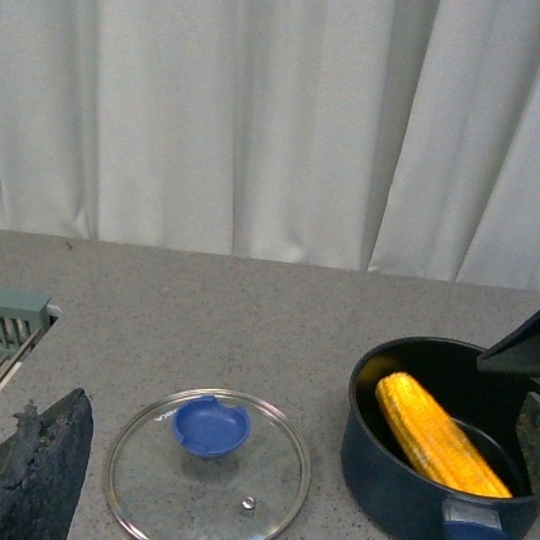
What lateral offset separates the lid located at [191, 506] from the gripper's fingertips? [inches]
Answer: 2.3 in to the left.
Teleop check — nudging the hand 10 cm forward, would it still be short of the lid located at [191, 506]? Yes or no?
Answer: Yes.
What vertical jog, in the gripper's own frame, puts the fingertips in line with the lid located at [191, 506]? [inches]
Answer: 10.0 in down.
